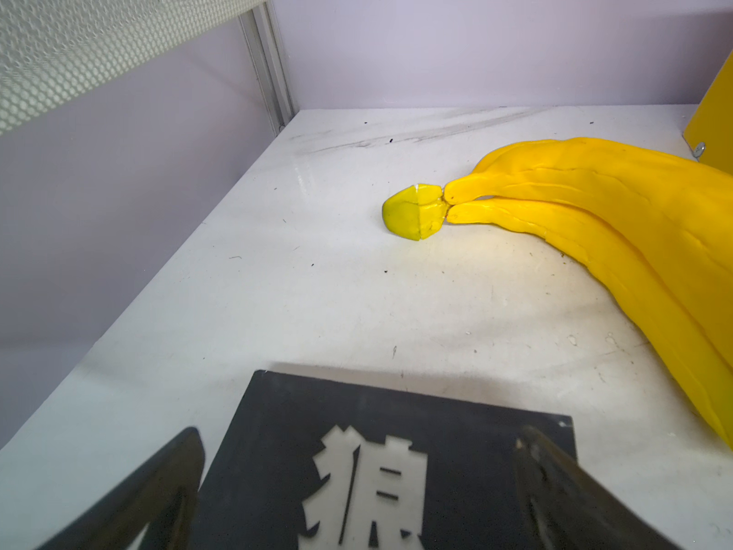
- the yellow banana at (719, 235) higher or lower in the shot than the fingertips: Higher
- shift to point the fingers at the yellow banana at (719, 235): Right by 13.1 cm and up by 4.8 cm
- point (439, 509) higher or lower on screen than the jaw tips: Lower
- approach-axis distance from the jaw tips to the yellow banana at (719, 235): 4.4 cm
